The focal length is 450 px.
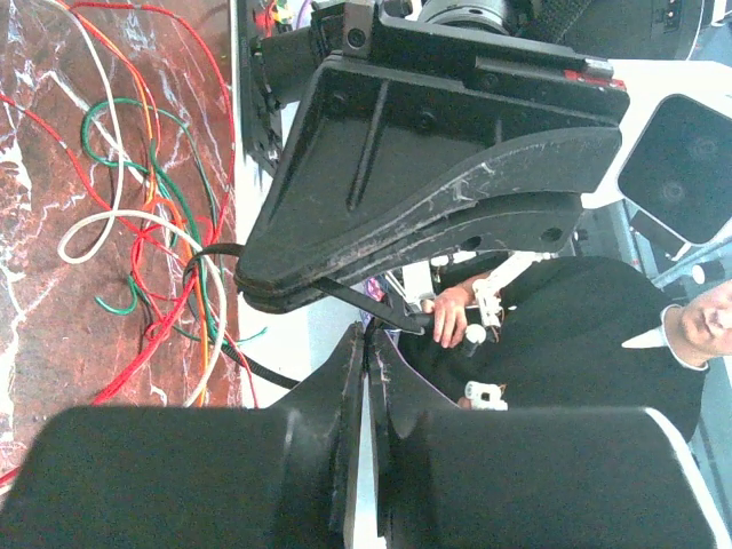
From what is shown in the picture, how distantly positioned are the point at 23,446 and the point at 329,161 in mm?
153

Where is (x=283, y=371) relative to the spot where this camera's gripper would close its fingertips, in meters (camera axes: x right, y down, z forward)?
(-0.067, 0.065, 0.239)

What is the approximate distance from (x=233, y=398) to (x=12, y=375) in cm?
15.8

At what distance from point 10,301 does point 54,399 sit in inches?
1.67

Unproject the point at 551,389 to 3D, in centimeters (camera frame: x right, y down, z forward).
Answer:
(32.4, 19.9, 78.1)

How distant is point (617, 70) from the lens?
0.147 metres

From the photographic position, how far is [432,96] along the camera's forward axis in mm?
143

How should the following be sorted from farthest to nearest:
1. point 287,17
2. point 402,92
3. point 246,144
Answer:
point 287,17
point 246,144
point 402,92

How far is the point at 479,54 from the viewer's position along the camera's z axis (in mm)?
146

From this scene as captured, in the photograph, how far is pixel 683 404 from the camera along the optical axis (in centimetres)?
72.8

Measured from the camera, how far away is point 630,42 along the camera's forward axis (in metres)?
0.189

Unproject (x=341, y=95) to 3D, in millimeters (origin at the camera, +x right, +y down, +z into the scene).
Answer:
(-9, -60, 147)

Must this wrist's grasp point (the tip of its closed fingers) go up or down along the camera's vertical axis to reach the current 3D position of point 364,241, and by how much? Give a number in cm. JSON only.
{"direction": "up", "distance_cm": 2.7}

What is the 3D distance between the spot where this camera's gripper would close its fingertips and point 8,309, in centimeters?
12.9

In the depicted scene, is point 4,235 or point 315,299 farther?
point 4,235

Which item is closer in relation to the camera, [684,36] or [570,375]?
[684,36]

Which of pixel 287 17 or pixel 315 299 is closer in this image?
pixel 315 299

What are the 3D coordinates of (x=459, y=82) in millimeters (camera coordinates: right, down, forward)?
(30, -63, 145)

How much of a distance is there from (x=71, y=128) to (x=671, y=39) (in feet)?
0.884

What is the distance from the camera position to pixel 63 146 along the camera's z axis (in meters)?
0.202

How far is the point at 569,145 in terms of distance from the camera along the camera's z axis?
0.445ft

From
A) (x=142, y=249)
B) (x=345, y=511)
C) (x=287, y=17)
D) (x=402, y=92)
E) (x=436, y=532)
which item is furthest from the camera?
(x=287, y=17)

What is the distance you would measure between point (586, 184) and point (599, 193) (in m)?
0.039

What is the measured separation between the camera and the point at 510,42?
0.146 m

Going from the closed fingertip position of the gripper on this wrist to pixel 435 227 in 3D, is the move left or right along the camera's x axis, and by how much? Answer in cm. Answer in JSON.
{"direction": "right", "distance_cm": 2.8}

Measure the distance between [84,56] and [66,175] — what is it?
0.069 metres

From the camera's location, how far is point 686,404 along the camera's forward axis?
728 mm
